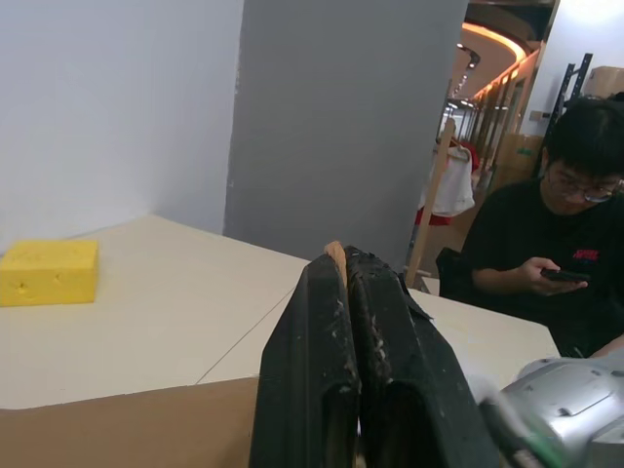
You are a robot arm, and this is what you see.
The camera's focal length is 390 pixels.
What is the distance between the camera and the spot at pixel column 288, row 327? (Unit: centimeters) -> Its depth is about 6.9 cm.
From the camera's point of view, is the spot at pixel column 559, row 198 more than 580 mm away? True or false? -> True.
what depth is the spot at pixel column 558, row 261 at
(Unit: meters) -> Depth: 0.882 m.
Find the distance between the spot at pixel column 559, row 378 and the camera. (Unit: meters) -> It's roughly 0.203 m from the lens.
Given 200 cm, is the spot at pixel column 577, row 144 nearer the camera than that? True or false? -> True.
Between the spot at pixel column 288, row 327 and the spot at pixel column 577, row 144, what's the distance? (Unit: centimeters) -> Close to 96.1 cm.
